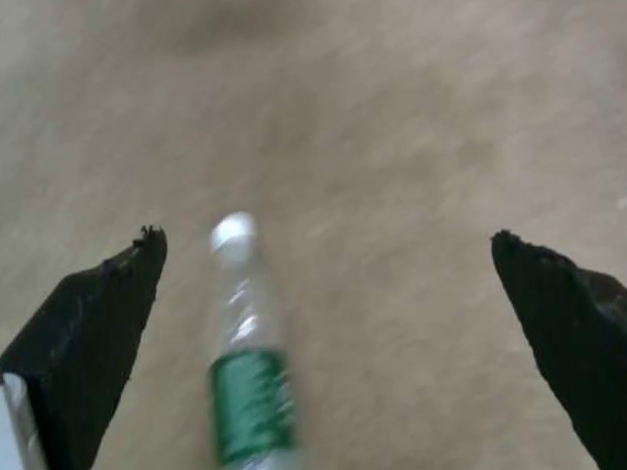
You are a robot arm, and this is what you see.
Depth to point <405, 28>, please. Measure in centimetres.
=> Approximately 46.0 cm
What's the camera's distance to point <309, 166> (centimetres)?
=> Approximately 38.6 cm
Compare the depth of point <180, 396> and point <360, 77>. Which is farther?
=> Point <360, 77>
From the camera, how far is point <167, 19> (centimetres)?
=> Approximately 41.3 cm
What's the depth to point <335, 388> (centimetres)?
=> Approximately 32.6 cm
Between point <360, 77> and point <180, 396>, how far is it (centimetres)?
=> Approximately 29.7 cm
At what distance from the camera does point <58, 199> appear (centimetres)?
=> Approximately 33.8 cm
